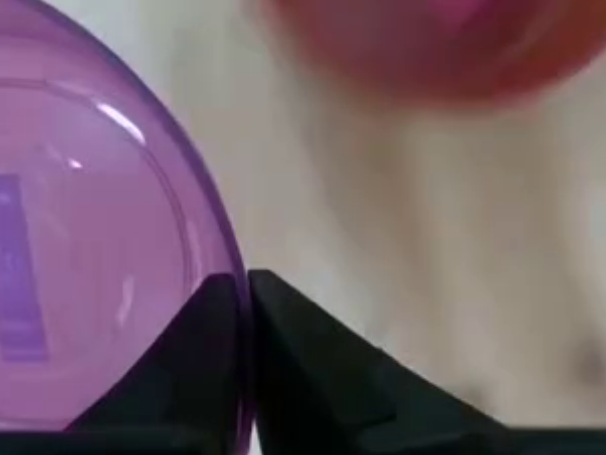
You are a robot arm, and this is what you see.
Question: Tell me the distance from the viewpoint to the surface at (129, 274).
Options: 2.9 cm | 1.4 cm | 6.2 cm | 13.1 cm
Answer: 13.1 cm

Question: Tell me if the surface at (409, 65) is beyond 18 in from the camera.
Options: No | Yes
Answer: No

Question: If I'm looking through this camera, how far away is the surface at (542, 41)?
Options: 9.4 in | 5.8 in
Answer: 9.4 in

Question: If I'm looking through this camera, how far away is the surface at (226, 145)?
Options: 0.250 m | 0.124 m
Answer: 0.250 m

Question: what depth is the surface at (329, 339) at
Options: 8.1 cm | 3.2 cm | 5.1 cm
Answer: 8.1 cm

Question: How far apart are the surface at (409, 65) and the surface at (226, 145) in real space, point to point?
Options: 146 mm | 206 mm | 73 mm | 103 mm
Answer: 73 mm

